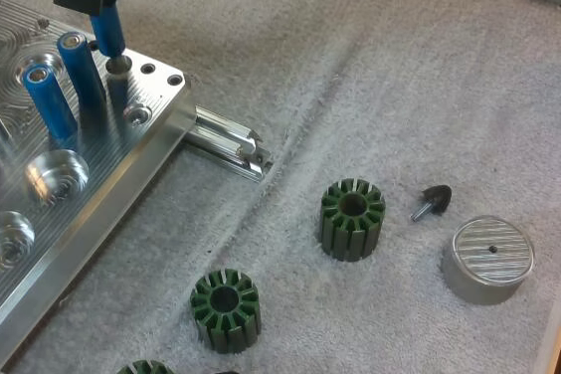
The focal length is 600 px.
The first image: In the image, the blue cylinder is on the left.
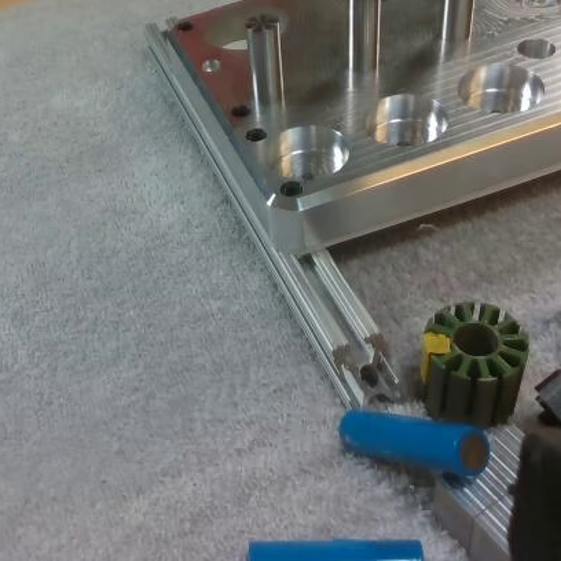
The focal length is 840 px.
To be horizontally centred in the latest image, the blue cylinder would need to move left.
